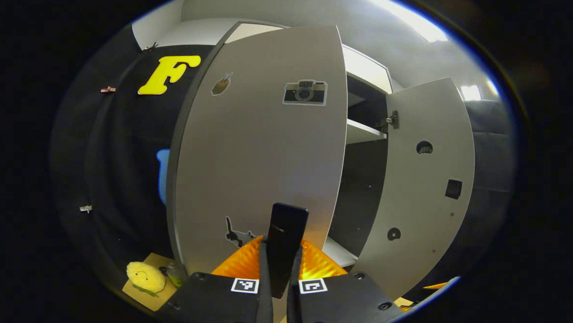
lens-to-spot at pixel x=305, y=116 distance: 17.5 centimeters.
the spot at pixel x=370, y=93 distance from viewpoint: 39.2 centimeters.
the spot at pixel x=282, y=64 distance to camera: 19.8 centimeters.
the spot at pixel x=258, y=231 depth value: 16.7 centimeters.
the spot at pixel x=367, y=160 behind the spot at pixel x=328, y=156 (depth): 28.6 centimeters.
